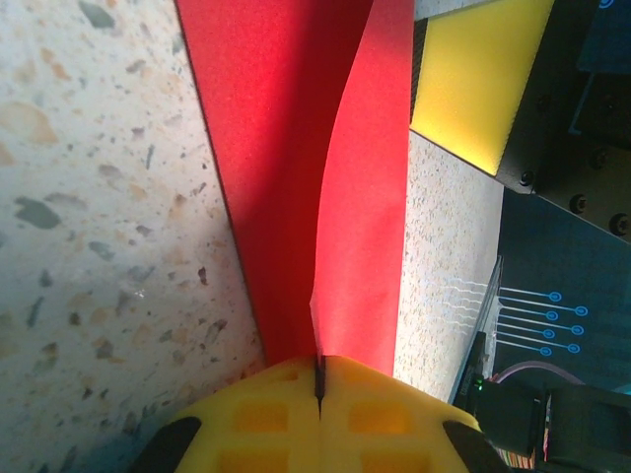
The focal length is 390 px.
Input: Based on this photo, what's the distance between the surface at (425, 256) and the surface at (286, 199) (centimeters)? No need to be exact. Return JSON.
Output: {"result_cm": 14}
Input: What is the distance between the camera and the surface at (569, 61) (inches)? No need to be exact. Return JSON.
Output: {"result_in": 5}
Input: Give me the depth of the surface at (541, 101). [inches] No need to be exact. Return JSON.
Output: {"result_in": 5}
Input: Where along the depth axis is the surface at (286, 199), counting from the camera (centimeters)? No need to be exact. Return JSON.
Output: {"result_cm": 8}
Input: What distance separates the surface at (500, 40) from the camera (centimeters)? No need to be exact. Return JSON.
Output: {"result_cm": 11}
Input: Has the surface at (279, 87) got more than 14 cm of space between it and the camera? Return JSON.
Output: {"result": false}
